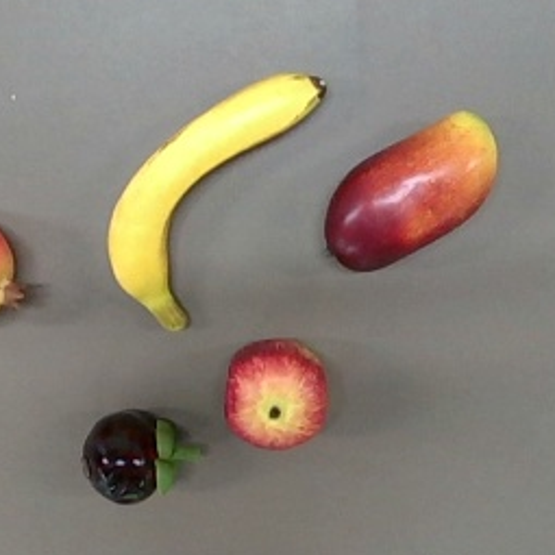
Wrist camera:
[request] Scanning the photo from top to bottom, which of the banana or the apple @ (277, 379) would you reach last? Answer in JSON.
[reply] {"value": "the apple"}
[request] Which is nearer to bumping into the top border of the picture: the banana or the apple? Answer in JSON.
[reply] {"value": "the banana"}
